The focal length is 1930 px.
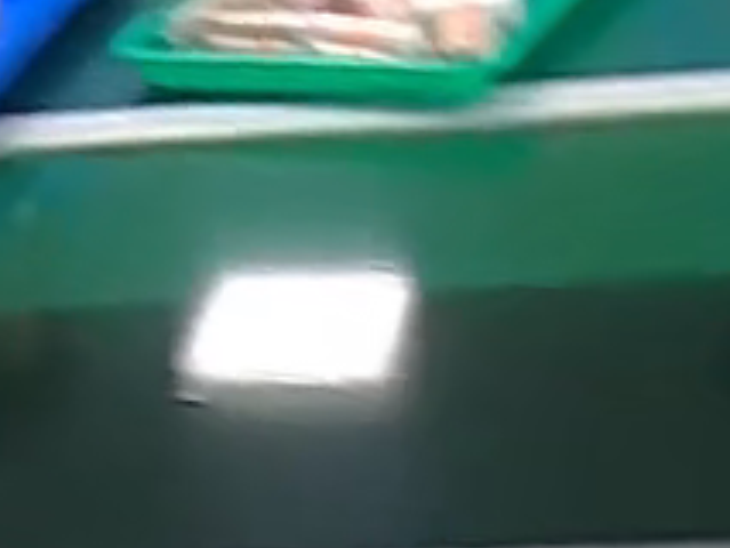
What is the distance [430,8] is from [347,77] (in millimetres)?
83

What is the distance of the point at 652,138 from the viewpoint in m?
2.106

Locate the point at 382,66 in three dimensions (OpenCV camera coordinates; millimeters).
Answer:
(11, -122, 1138)

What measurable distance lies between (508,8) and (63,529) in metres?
0.886

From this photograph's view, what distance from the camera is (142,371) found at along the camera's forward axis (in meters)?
2.838

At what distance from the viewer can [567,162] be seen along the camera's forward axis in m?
2.115

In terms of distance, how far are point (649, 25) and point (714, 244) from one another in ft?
2.044

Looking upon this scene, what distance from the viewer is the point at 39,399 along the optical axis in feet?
5.827

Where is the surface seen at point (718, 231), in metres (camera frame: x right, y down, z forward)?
(0.389, -0.048, 2.105)

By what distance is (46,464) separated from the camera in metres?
1.801

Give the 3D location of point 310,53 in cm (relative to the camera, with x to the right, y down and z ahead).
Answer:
(-3.2, -13.3, 117.3)

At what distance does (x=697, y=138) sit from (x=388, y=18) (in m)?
0.968

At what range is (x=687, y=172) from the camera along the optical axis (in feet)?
6.902

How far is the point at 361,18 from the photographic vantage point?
1.182 m

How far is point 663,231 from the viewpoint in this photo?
2.111m

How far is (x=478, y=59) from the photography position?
1.125m
